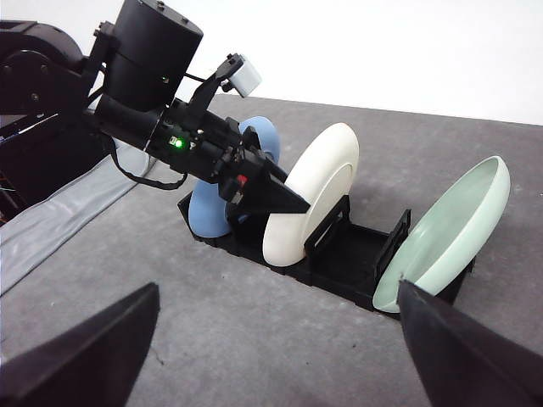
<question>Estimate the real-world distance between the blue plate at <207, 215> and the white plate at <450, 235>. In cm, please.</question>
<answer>30.6</answer>
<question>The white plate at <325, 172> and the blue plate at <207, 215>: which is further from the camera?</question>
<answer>blue plate</answer>
